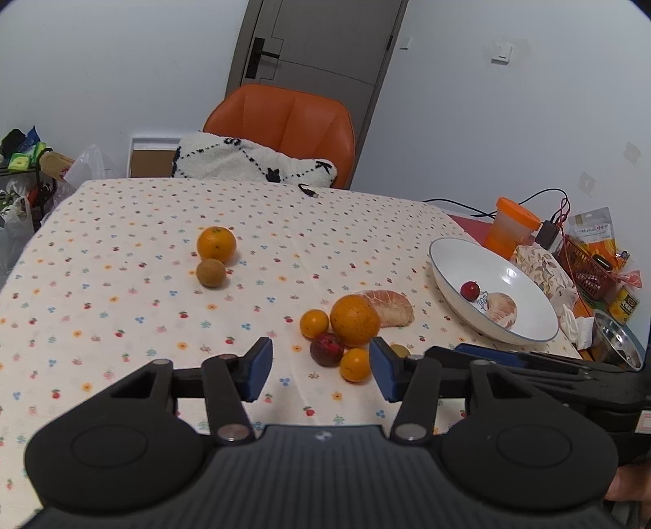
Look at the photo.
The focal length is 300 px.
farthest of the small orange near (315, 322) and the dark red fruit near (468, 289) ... dark red fruit
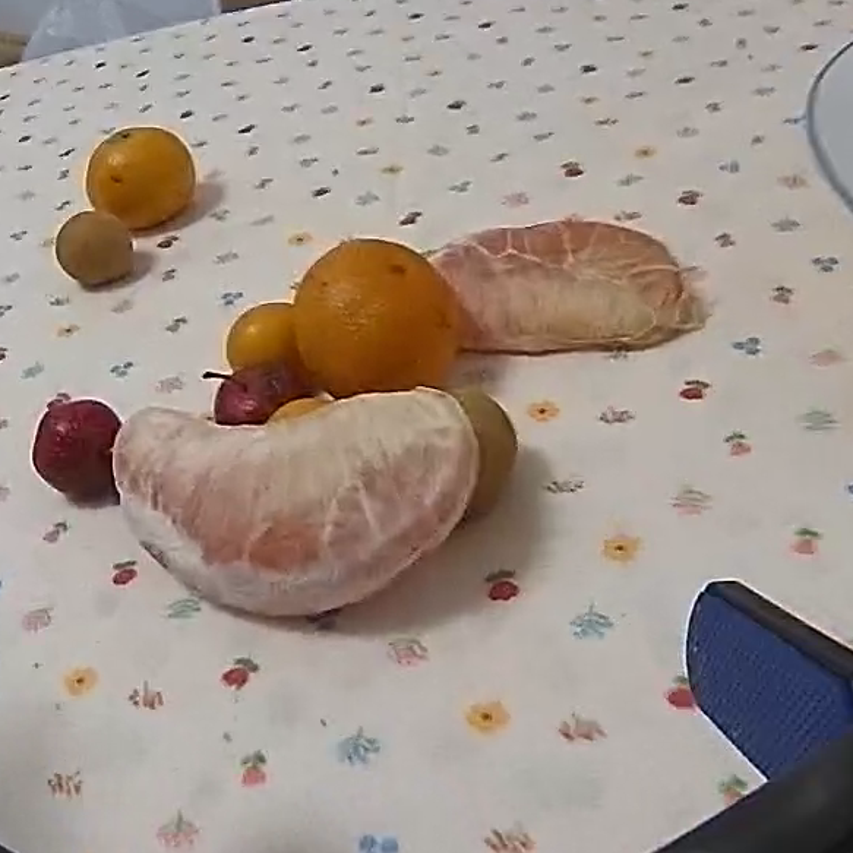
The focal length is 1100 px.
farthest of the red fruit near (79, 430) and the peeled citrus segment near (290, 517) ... red fruit
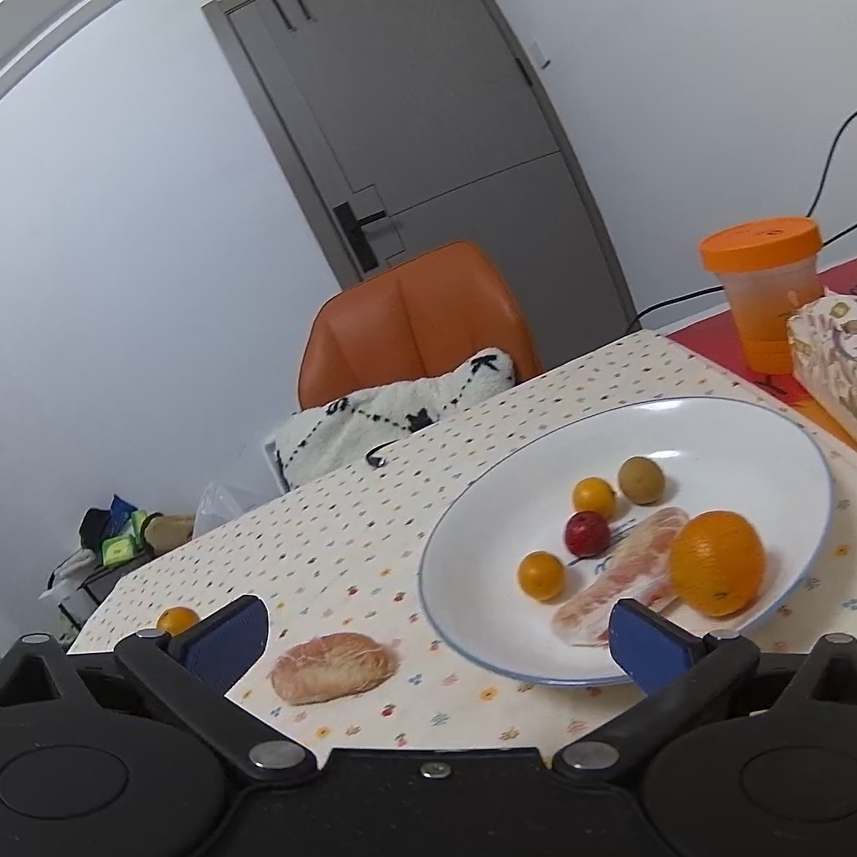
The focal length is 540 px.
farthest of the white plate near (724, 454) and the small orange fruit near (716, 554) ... white plate
